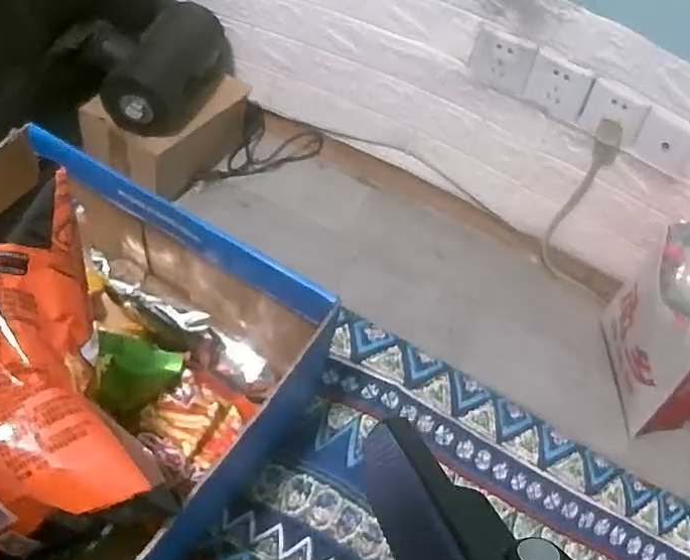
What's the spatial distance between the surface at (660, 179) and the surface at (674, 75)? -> 160 mm
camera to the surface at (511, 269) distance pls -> 982 mm
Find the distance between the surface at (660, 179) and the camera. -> 805 mm
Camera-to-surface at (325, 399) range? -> 382 mm
